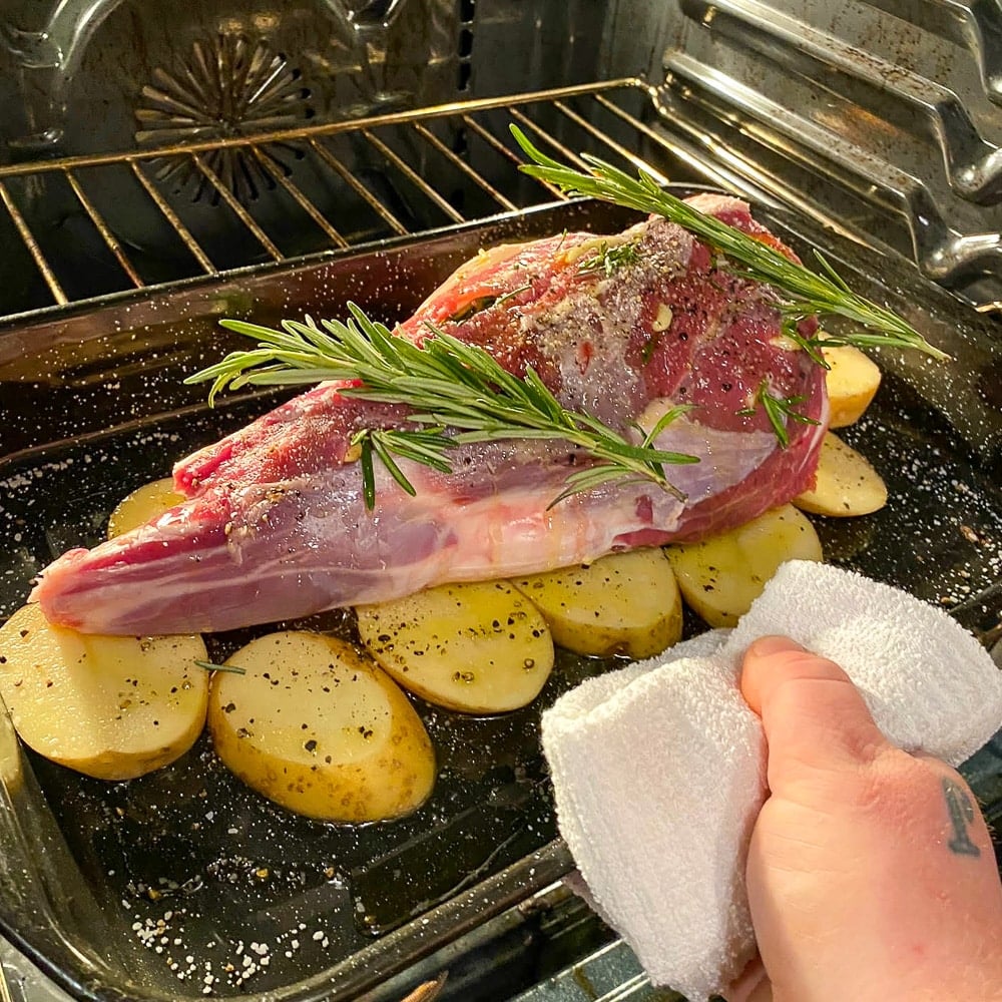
- which is nearer, the sliced potato at x=321, y=729 or the spot at pixel x=110, y=320
Format: JSON
- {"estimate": "sliced potato at x=321, y=729"}
- So how far is the sliced potato at x=321, y=729 from the raw leg of lamb at x=496, y=490? In cm, please. Round it. Format: JSON
- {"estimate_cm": 10}
- How far does the camera sit from the rosemary sprig at x=434, y=400? In cm, please. Round it. Format: JSON
- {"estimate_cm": 51}
- Quick one: depth of the spot at pixel x=799, y=712? In cm, please. Round it. Format: JSON
- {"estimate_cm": 45}
- Is it the case that the spot at pixel x=441, y=241 is closer to the camera than the raw leg of lamb? Format: JSON
- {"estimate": false}
- How far does the camera sit from the spot at pixel x=42, y=192? In cm, please. Round it. Format: JSON
- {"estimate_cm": 68}
